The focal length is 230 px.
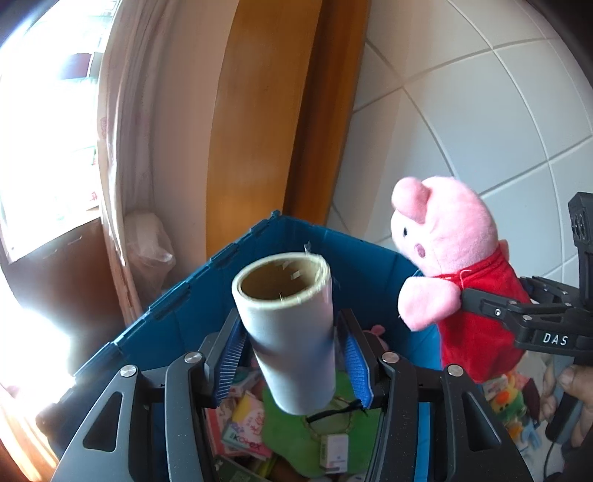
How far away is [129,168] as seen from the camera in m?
0.914

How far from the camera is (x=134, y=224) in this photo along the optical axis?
37.22 inches

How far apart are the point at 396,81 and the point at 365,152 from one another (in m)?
0.277

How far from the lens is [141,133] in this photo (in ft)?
2.894

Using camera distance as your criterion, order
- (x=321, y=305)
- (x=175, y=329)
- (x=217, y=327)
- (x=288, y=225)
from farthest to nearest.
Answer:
(x=288, y=225) > (x=217, y=327) > (x=175, y=329) > (x=321, y=305)

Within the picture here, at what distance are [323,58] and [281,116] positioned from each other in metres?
0.227

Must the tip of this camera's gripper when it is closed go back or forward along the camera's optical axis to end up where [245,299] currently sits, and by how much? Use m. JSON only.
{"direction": "back", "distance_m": 0.033}

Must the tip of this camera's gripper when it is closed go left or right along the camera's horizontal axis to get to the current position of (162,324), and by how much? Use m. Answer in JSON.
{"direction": "left", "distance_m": 0.146}

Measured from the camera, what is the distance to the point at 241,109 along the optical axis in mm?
586

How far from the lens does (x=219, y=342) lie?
0.292 feet

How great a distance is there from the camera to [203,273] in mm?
286

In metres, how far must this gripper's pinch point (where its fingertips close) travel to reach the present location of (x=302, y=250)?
0.408

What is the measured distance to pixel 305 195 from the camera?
2.246 ft

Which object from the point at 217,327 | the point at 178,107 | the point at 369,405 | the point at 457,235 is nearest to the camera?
the point at 369,405

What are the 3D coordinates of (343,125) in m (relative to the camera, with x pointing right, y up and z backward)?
(0.141, 0.352, -0.549)

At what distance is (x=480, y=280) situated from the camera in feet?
0.433

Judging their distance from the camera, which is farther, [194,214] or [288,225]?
[194,214]

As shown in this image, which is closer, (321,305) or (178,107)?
(321,305)

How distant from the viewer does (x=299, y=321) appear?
94 mm

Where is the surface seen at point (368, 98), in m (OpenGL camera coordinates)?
(0.239, 0.486, -0.571)

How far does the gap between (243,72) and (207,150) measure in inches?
18.62

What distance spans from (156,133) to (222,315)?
1.188m

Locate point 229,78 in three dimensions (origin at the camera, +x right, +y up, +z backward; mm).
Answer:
(-199, 554, -549)

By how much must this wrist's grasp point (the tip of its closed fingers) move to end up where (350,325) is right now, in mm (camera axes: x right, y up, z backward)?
(28, 1, 28)

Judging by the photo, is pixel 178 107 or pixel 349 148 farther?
pixel 178 107

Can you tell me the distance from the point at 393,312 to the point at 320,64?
0.706 meters

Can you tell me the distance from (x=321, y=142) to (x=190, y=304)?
54.5 cm
